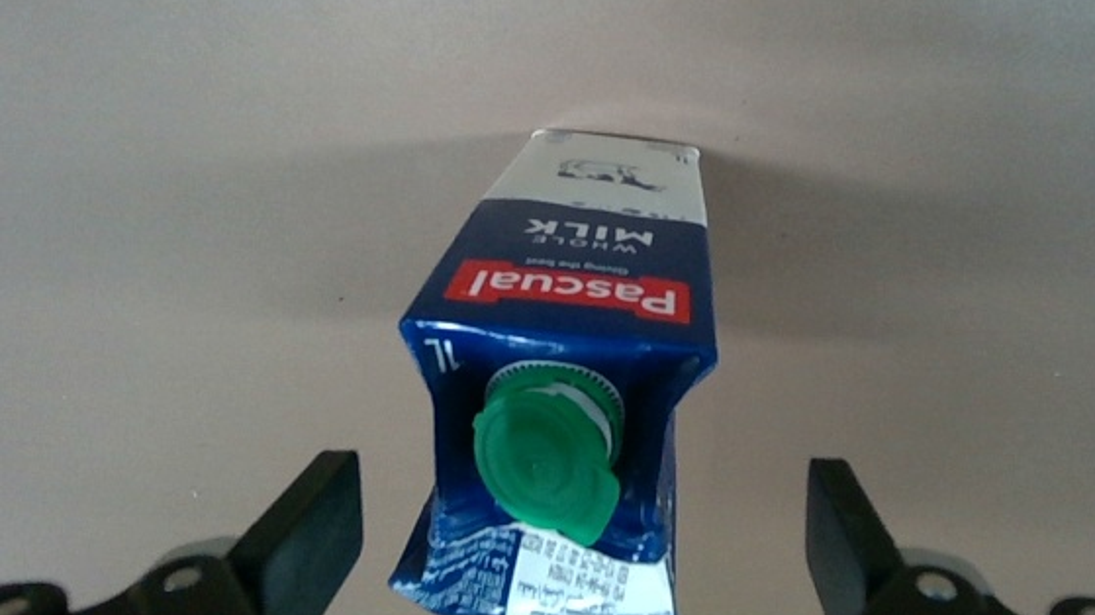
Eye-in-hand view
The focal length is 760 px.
how wide the green cap is? (Unit: cm)
Answer: Something like 2.9 cm.
